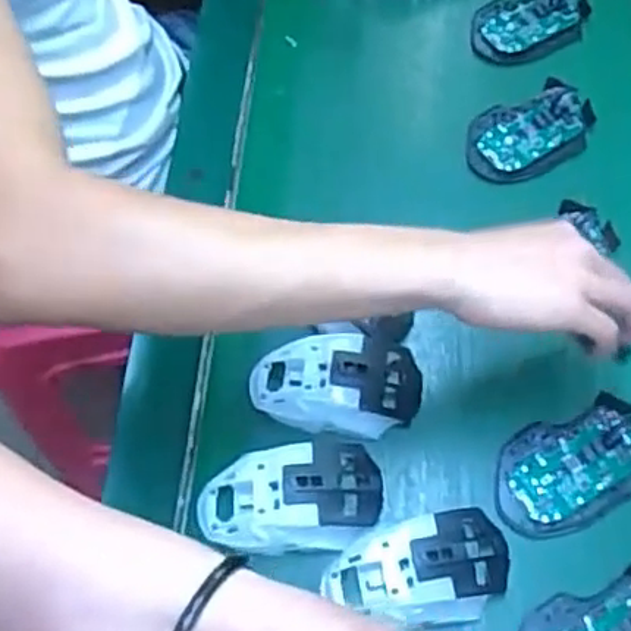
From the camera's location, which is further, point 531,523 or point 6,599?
point 531,523

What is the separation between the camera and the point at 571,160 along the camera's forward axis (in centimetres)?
67.7

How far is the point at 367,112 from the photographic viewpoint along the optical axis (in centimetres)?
73.4

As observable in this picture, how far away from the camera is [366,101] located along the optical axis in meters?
0.737

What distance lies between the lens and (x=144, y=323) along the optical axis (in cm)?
47.3

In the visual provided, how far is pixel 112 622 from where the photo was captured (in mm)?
338

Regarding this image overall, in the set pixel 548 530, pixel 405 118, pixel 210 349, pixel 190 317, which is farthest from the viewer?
pixel 405 118

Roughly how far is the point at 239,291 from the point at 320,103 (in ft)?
1.123

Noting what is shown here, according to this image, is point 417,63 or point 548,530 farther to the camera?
point 417,63

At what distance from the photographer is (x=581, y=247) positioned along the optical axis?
488 mm

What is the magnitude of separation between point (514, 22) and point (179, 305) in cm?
45.5

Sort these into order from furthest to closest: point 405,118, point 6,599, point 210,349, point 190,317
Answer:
point 405,118
point 210,349
point 190,317
point 6,599

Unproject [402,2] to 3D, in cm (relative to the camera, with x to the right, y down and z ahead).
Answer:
(8.6, -30.4, 80.0)

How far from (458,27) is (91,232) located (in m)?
0.445

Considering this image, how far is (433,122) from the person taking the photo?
28.28 inches

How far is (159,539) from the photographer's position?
0.358 m

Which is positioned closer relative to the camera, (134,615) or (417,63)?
(134,615)

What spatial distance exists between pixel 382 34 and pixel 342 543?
1.572 ft

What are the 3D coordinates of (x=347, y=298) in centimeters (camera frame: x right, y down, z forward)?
(1.9, -1.0, 46.0)

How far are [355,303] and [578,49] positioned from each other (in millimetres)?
412

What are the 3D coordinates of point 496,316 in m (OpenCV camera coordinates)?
(0.104, 0.000, 0.468)

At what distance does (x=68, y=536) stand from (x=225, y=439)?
0.865 ft

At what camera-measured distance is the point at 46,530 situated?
350mm
